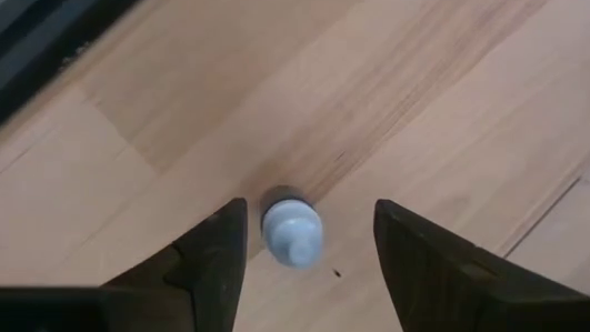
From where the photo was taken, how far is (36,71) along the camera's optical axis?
0.112m

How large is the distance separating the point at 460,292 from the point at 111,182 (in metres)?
0.108

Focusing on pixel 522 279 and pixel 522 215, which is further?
pixel 522 215

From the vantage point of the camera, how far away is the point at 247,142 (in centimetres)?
12.3

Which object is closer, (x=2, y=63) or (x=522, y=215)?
(x=2, y=63)

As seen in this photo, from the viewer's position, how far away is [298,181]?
4.99 inches

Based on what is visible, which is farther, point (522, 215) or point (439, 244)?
point (522, 215)

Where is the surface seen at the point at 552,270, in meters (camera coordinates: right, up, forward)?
(0.098, -0.040, 0.141)

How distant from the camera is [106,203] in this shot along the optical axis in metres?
0.120

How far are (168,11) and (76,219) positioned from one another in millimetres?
77

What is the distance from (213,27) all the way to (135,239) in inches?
3.04

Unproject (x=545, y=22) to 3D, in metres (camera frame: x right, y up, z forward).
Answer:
(0.087, 0.050, 0.130)

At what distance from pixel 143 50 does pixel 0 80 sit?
0.152 feet

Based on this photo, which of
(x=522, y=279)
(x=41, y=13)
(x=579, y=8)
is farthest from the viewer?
(x=579, y=8)

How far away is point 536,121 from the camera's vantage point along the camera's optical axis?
13.4 cm

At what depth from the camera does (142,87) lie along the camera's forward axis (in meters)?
0.117

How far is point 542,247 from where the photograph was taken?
0.140 m

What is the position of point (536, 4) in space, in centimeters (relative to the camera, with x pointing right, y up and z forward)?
(8.3, 5.6, 12.9)

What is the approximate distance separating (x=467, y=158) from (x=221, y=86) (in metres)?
0.090

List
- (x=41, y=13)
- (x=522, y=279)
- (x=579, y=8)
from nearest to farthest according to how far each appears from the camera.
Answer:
(x=522, y=279) < (x=41, y=13) < (x=579, y=8)

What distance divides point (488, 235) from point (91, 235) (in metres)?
0.143

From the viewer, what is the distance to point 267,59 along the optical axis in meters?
0.121

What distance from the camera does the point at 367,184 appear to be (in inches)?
5.10
